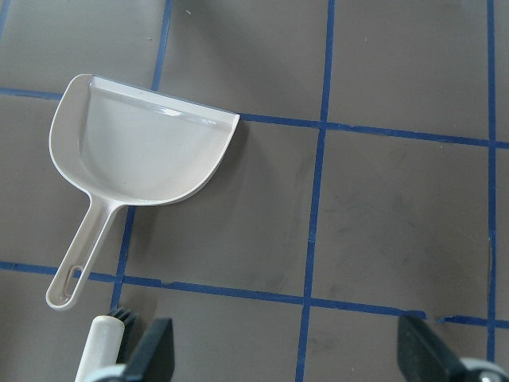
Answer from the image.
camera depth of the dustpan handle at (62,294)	16.0in
